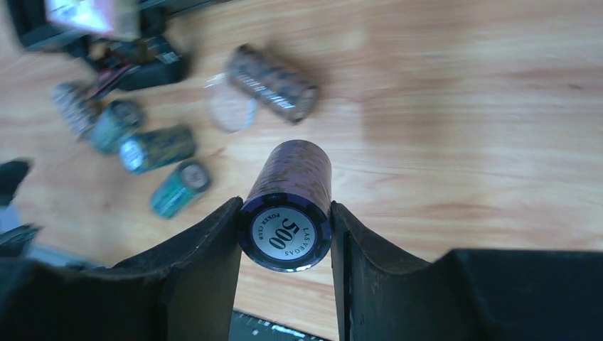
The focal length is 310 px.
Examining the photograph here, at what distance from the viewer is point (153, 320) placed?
0.200ft

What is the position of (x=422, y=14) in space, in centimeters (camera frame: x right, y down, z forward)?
(8.5, -10.5, 20.6)

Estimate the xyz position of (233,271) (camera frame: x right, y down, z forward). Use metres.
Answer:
(-0.026, 0.042, 0.123)

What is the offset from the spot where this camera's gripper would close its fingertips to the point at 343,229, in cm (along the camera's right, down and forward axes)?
(2.1, 0.2, -4.8)

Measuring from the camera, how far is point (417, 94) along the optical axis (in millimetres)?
221

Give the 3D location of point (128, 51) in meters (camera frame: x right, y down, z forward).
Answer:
(-0.175, -0.121, 0.311)

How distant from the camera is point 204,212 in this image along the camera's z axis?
363 millimetres

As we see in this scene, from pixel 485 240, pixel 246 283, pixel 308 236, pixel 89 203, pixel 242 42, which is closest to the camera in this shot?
pixel 308 236

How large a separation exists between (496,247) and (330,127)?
0.157 m

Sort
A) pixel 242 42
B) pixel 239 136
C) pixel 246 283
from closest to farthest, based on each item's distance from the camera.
1. pixel 242 42
2. pixel 239 136
3. pixel 246 283

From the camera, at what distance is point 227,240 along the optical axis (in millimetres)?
113

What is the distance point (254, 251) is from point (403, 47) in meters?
0.177

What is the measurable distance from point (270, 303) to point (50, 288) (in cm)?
34.5

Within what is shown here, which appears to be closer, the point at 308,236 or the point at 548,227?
the point at 308,236

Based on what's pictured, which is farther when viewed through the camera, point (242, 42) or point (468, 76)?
point (242, 42)

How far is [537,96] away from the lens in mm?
189

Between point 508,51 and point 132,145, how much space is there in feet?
1.015

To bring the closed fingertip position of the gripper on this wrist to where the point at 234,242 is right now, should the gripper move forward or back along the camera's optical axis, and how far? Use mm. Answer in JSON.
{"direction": "back", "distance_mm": 25}

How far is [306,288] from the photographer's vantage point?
321 millimetres

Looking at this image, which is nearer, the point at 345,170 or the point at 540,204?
the point at 540,204

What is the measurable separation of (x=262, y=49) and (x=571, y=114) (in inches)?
8.98

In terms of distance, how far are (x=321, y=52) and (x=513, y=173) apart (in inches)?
6.51

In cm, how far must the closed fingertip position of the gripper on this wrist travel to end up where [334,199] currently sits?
13.3

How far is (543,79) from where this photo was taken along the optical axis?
0.186 meters

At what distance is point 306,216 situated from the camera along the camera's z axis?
120 mm

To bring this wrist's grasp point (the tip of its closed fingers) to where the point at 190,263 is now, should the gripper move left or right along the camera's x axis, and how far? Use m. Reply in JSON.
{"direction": "left", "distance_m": 0.021}

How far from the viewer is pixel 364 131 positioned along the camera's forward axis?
9.72 inches
